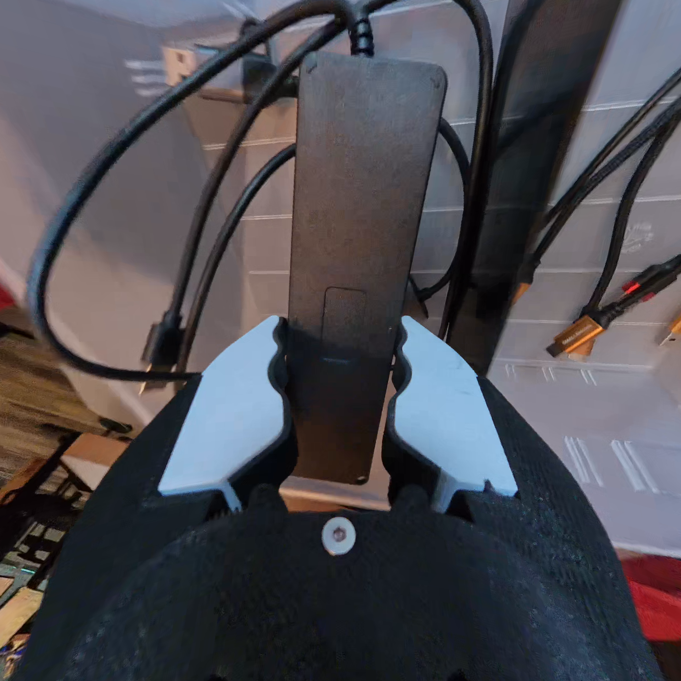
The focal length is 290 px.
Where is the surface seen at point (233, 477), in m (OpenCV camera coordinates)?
(-0.024, 0.030, 0.063)

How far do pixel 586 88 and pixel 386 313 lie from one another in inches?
2.93

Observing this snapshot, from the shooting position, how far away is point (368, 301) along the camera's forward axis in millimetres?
111

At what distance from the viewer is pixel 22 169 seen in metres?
0.17

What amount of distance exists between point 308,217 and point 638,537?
200 millimetres

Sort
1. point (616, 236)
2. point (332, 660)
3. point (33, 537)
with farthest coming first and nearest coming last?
point (33, 537), point (616, 236), point (332, 660)

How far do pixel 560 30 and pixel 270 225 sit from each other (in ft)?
0.44

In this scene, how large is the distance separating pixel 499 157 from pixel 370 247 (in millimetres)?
54

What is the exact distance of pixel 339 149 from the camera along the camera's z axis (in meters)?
0.09

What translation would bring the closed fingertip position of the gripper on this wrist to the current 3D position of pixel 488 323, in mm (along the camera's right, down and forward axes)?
(53, 3, -42)

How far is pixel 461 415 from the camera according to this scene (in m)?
0.08

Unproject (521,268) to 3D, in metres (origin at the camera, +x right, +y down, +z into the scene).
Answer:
(0.049, -0.019, 0.077)

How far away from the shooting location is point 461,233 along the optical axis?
133 mm

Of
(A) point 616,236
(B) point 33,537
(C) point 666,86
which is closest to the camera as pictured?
(C) point 666,86

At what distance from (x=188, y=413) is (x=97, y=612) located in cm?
4.1

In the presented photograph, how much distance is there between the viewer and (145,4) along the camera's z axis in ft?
0.37

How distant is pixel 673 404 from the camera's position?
0.17m

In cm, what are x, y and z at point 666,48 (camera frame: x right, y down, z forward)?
(11.1, -9.9, 9.7)

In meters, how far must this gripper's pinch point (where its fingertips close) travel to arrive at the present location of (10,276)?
0.28

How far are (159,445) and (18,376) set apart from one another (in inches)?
111.41

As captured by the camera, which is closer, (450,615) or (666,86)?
(450,615)

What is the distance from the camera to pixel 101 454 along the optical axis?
1.156 ft

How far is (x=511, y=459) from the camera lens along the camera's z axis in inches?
2.65

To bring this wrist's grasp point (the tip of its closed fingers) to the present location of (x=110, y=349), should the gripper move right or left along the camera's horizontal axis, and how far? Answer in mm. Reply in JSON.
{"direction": "left", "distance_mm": 220}

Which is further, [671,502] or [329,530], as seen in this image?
[671,502]

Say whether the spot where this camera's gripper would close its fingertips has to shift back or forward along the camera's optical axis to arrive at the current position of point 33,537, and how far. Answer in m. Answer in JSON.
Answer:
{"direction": "forward", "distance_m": 2.409}

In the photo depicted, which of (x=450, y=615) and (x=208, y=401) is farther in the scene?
(x=208, y=401)
